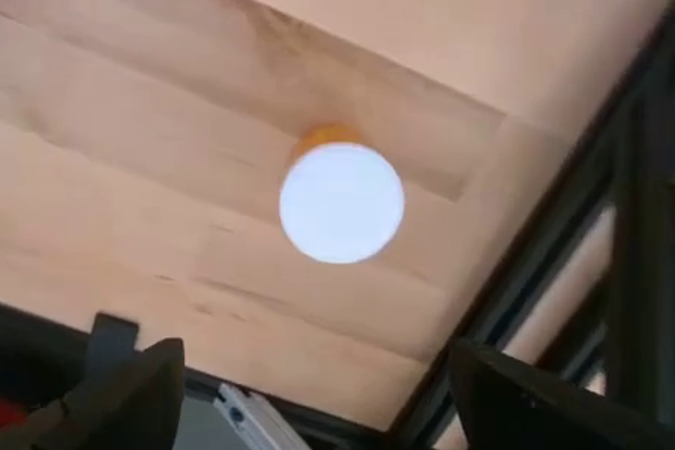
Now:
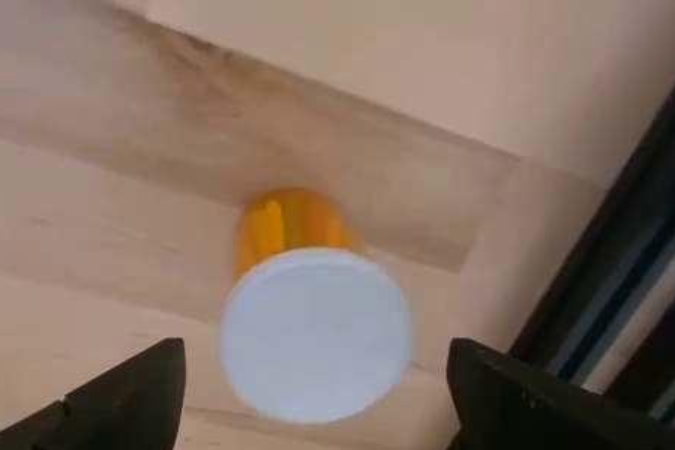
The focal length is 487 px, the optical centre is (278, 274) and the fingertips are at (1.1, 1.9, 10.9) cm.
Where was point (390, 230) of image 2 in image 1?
[405, 163]
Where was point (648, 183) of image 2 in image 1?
[597, 143]
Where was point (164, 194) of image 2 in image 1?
[245, 122]
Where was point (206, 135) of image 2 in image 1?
[278, 81]
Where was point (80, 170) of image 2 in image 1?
[190, 100]
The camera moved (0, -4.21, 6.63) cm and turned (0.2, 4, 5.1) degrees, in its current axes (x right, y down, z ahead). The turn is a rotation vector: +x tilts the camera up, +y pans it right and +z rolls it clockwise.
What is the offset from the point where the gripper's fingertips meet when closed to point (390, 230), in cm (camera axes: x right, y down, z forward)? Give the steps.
Same point in image 1: (405, 163)
Lens distortion: small
With the camera's turn undone = (405, 163) rotated by (-0.2, -4, -5.1) degrees = (359, 157)
Shift in y = 157 − 230 = -73 px
Pixels from centre = 157 − 274 = -117 px
Depth = (focal length × move down − pixels from centre × move ahead) / shift = (487 × (-4.21) − (-117) × 6.63) / (-73) = (-2050.27 − (-775.71)) / (-73) = -1274.56 / (-73) = 17.5 cm
Right of the camera = (x − centre x) × depth / focal length = (390 − 278) × 17.5 / 487 = 4.0 cm
Down from the camera = (y − centre y) × depth / focal length = (230 − 274) × 17.5 / 487 = -1.6 cm
Offset = (right, down, depth) − fingertips = (4.0, -1.6, 17.5) − (1.1, 1.9, 10.9) = (2.9, -3.5, 6.6) cm
Between the fingers? no
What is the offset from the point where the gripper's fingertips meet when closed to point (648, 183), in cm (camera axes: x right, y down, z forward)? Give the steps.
Same point in image 1: (597, 143)
Lens distortion: small
With the camera's turn undone = (597, 143) rotated by (-0.2, -4, -5.1) degrees = (538, 125)
Shift in x = 538 − 648 = -110 px
Pixels from centre = 538 − 278 = 260 px
Depth = (focal length × move right − pixels from centre × move ahead) / shift = (487 × 0 − 260 × 6.63) / (-110) = (0 − 1723.8) / (-110) = -1723.8 / (-110) = 15.7 cm
Right of the camera ≈ 12.1 cm
Down from the camera ≈ -3.0 cm
Offset = (right, down, depth) − fingertips = (12.1, -3.0, 15.7) − (1.1, 1.9, 10.9) = (11.0, -4.9, 4.8) cm
Between the fingers? no
